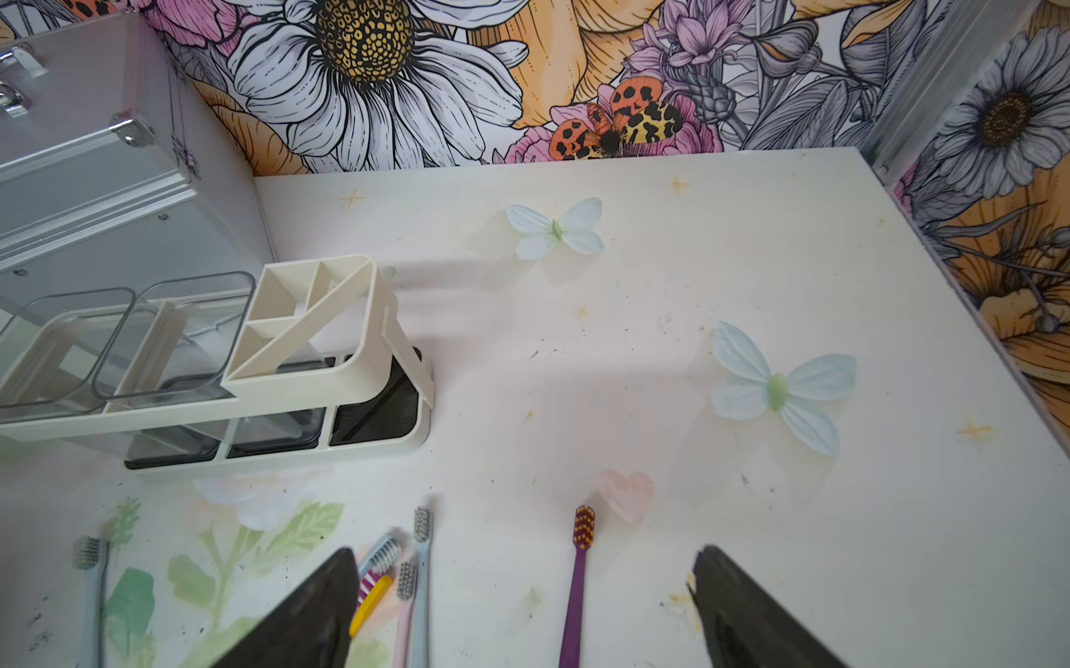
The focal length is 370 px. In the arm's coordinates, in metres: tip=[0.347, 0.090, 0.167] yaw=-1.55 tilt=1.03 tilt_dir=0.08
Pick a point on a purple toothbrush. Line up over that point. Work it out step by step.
Purple toothbrush: pixel (578, 577)
Spot straight below the gripper: (551, 586)
Error right in the picture ≈ 0.017 m
Error up in the picture ≈ 0.005 m
Picture right, in the arm's axes = (cos(yaw), sin(yaw)) = (cos(-1.55), sin(-1.55)) = (0.021, -1.000)
Picture up, in the arm's axes = (-sin(yaw), cos(yaw)) = (1.000, 0.021)
Move = error right × picture right + error up × picture up = 0.017 × (0.021, -1.000) + 0.005 × (1.000, 0.021) = (0.005, -0.017) m
Target = tip + move = (0.347, 0.090) + (0.005, -0.017) = (0.352, 0.073) m
Length of the move = √(0.005² + (-0.017)²) = 0.018 m
Lined up already (within 0.02 m)? 0.018 < 0.02, so yes
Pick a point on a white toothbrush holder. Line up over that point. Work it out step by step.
White toothbrush holder: pixel (307, 324)
Spot straight below the gripper: (551, 586)
Error right in the picture ≈ -0.130 m
Error up in the picture ≈ 0.115 m
Picture right, in the arm's axes = (cos(yaw), sin(yaw)) = (cos(-1.55), sin(-1.55)) = (0.021, -1.000)
Picture up, in the arm's axes = (-sin(yaw), cos(yaw)) = (1.000, 0.021)
Move = error right × picture right + error up × picture up = -0.130 × (0.021, -1.000) + 0.115 × (1.000, 0.021) = (0.112, 0.132) m
Target = tip + move = (0.347, 0.090) + (0.112, 0.132) = (0.459, 0.222) m
Length of the move = √(0.112² + 0.132²) = 0.173 m
Lined up already (within 0.02 m)? 0.173 ≥ 0.02, so no
